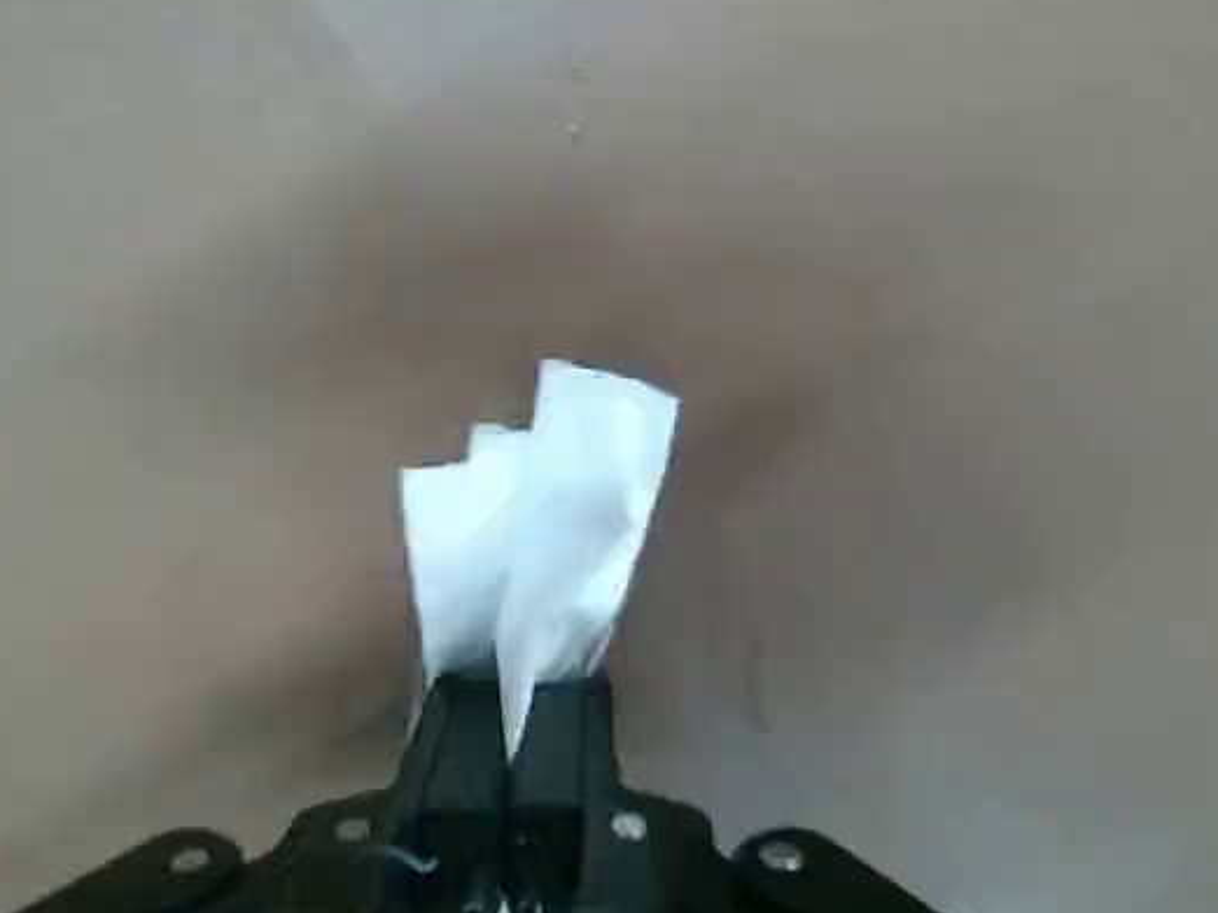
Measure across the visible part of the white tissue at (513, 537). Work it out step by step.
Actual size ≈ 5.3 cm
Edge pixels: (475, 663), (567, 362)
Apparent size = √((567 - 475)² + (663 - 362)²) = 315 px
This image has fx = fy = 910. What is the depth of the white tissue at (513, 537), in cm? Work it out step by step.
Distance = focal length × actual size / apparent size = 910 × 5.3 / 315 = 15.3 cm
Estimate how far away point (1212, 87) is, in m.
0.139
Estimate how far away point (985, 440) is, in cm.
15.7
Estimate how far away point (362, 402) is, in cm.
15.1
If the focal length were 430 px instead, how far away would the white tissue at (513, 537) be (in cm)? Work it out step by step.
Distance = focal length × actual size / apparent size = 430 × 5.3 / 315 = 7.2 cm
